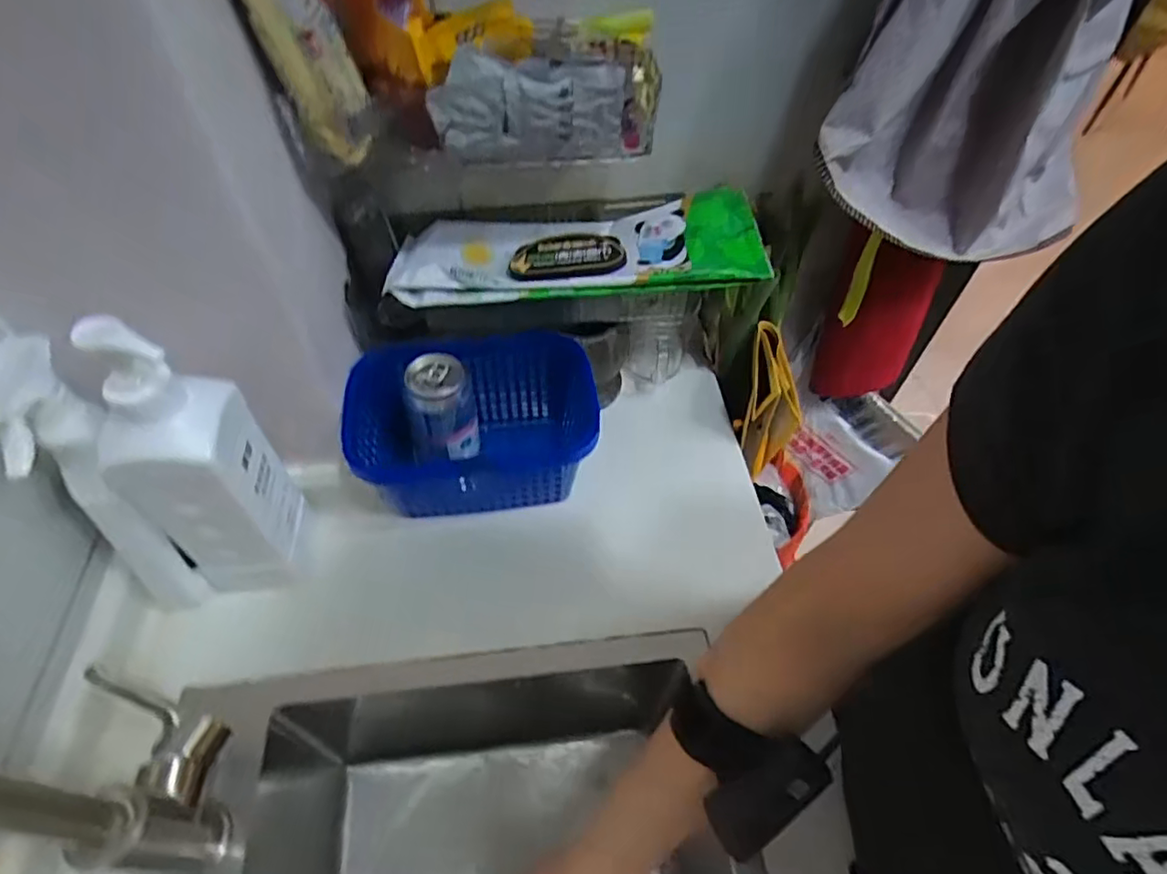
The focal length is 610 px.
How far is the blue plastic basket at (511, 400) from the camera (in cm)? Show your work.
Endpoints: (340, 424), (601, 424)
Real size ~ 26.3 cm
Size in pixels = 601 - 340 = 261 px
Distance from the camera = focal length * real size / size in pixels = 610 * 26.3 / 261 = 61.5 cm
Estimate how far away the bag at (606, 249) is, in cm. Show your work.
Endpoints: (382, 284), (761, 237)
Real size ~ 36.8 cm
Size in pixels = sqrt((761 - 382)**2 + (284 - 237)**2) = 382 px
Distance from the camera = focal length * real size / size in pixels = 610 * 36.8 / 382 = 58.8 cm
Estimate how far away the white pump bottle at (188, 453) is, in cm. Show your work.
Endpoints: (71, 337), (304, 562)
Real size ~ 25.1 cm
Size in pixels = sqrt((304 - 71)**2 + (562 - 337)**2) = 324 px
Distance from the camera = focal length * real size / size in pixels = 610 * 25.1 / 324 = 47.3 cm
